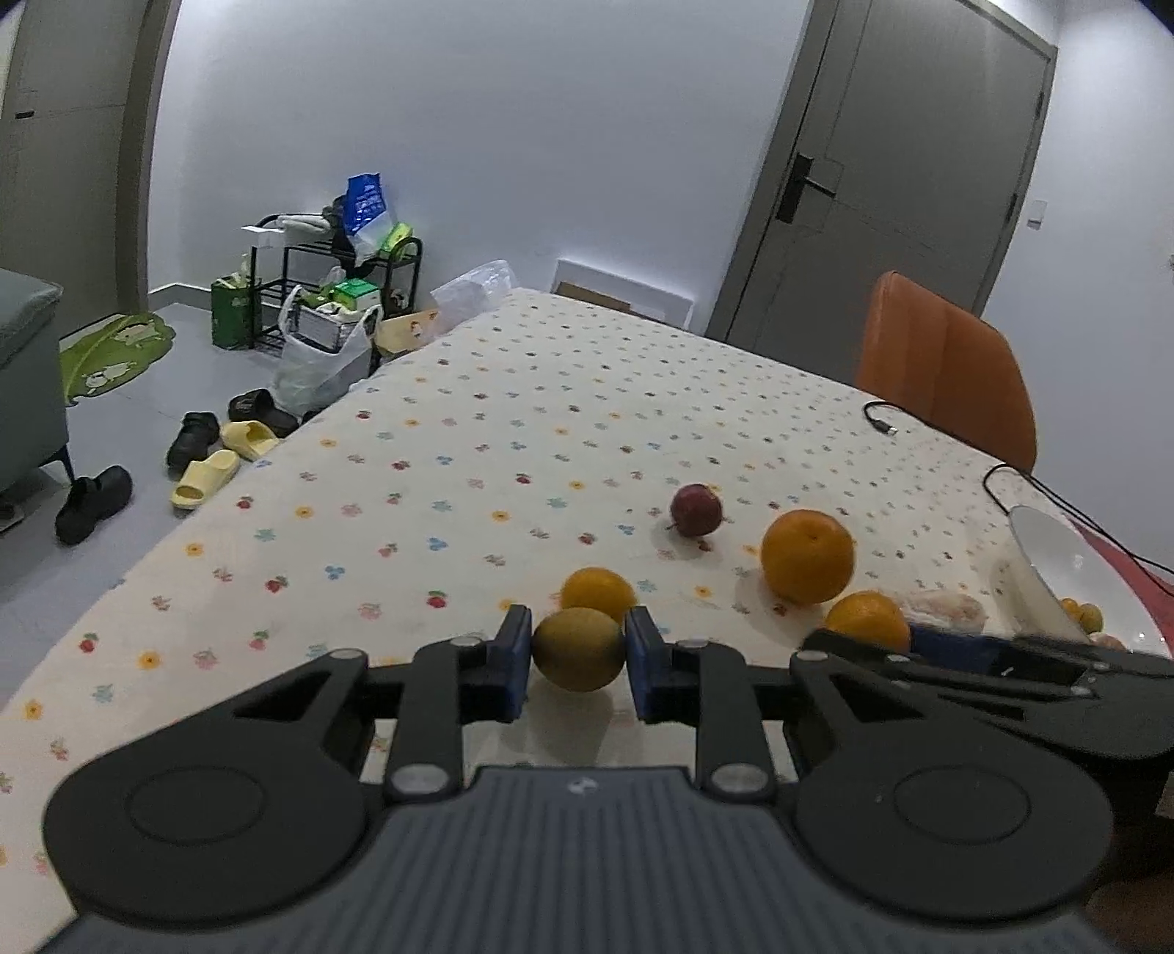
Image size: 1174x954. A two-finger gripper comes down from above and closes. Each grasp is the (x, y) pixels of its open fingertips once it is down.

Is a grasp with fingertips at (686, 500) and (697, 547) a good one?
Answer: Yes

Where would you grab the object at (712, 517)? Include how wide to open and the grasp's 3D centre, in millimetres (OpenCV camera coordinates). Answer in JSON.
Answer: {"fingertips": [[649, 508], [732, 536]], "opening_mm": 41, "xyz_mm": [50, 15, 249]}

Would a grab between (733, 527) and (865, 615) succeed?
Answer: Yes

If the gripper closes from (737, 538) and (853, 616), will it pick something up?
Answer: Yes

